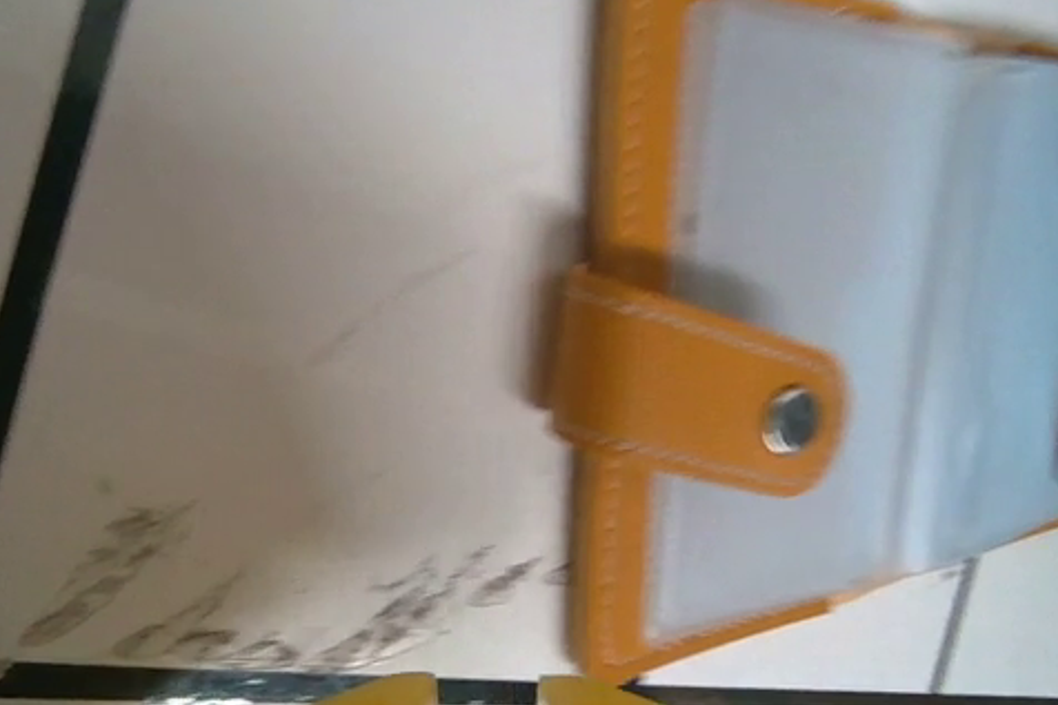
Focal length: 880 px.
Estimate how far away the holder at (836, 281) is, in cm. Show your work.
True size ~ 10.6 cm
Edge pixels: (762, 633), (893, 6)
Apparent size = sqrt((893 - 762)**2 + (633 - 6)**2) = 641 px
Depth = focal length * true size / apparent size = 880 * 10.6 / 641 = 14.6 cm
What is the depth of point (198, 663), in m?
0.101
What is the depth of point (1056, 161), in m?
0.174
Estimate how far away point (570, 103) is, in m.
0.116
